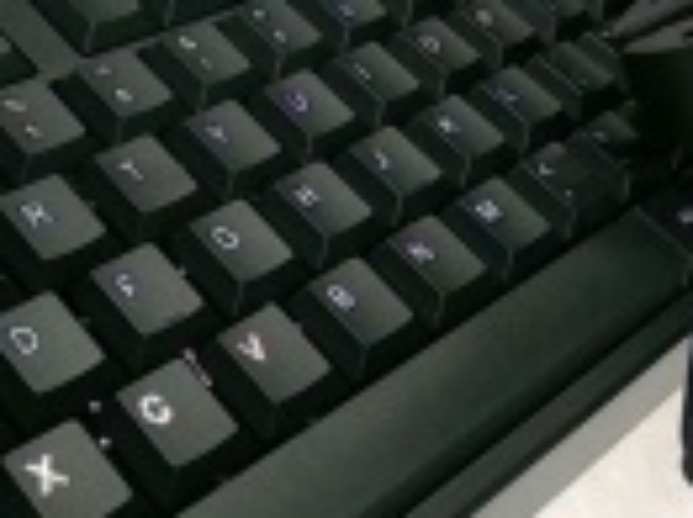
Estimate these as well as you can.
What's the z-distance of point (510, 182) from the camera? around 8.6 in
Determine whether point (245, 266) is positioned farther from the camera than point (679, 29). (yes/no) no
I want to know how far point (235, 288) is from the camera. around 7.0 in
